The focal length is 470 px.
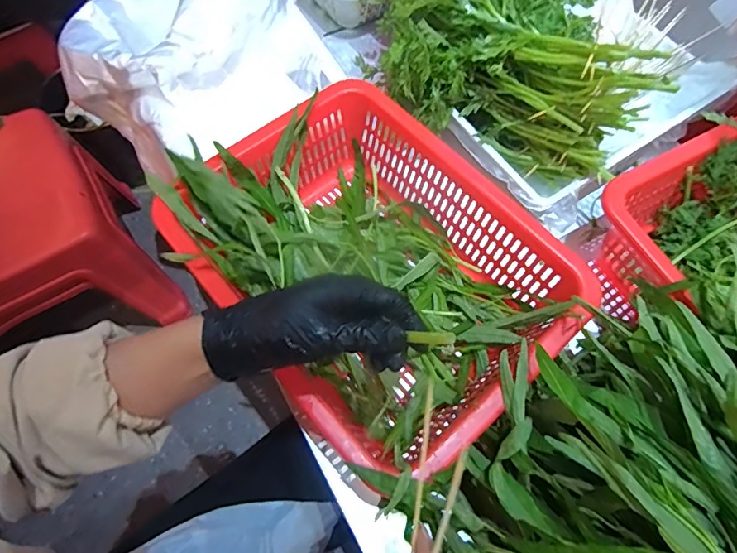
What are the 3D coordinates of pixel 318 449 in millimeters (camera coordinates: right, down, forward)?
(-49, 168, 456)

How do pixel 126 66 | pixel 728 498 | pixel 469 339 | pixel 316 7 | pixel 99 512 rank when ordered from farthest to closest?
pixel 99 512 > pixel 316 7 > pixel 126 66 > pixel 469 339 > pixel 728 498

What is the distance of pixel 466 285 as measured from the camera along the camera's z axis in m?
0.52

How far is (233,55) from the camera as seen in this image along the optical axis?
59.3 cm

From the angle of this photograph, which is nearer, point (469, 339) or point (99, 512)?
point (469, 339)

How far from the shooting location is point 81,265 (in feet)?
2.66

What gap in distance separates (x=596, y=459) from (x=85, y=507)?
3.304ft

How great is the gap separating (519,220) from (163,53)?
1.455ft

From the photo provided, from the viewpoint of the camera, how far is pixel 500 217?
0.47 metres

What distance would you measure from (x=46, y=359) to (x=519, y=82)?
0.52m

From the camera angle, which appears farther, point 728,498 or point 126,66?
point 126,66

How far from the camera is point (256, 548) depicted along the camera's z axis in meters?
0.49

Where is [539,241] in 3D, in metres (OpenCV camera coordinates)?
(0.163, -0.034, 0.448)

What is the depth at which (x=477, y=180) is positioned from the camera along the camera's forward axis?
18.69 inches

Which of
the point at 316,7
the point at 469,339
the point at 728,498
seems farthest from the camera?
the point at 316,7

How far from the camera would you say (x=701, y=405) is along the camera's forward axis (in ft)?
1.05

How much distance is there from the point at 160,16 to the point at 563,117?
0.58 m

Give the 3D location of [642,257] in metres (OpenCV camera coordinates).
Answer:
(0.275, -0.019, 0.473)

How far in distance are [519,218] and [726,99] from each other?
0.39 m

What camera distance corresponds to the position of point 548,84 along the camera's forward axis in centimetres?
52.0

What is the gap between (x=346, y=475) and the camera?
44.4cm

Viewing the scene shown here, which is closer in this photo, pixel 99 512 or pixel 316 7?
pixel 316 7

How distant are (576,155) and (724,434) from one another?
0.33 m
